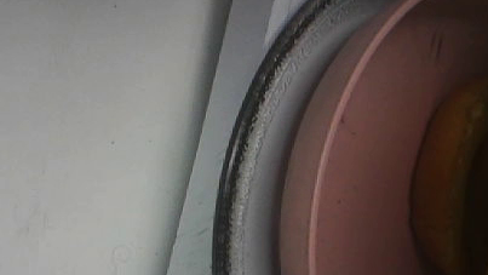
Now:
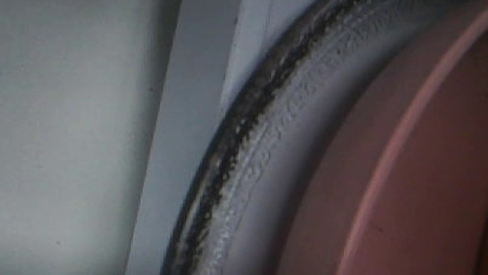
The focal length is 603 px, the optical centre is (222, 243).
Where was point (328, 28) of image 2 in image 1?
[327, 5]
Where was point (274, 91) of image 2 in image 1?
[295, 40]
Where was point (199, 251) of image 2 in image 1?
[254, 127]
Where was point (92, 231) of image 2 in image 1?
[171, 137]
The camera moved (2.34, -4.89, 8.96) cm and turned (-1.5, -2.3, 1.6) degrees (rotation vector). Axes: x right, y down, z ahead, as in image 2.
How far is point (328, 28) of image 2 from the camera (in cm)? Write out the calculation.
Same point in image 1: (327, 5)
Lens distortion: small
Corrected for the turn = (327, 5) rotated by (1.5, 2.3, -1.6) degrees = (346, -19)
Disparity in y = -19 − 28 = -47 px
Pixels from centre = -19 − 243 = -262 px
Depth = (focal length × move down − pixels from centre × move ahead) / disparity = (603 × (-4.89) − (-262) × 8.96) / (-47) = (-2948.67 − (-2347.52)) / (-47) = -601.15 / (-47) = 12.8 cm
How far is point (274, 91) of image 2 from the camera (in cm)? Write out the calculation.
Same point in image 1: (295, 40)
Lens distortion: small
Corrected for the turn = (295, 40) rotated by (1.5, 2.3, -1.6) degrees = (314, 19)
Disparity in y = 19 − 91 = -72 px
Pixels from centre = 19 − 243 = -224 px
Depth = (focal length × move down − pixels from centre × move ahead) / disparity = (603 × (-4.89) − (-224) × 8.96) / (-72) = (-2948.67 − (-2007.04)) / (-72) = -941.63 / (-72) = 13.1 cm
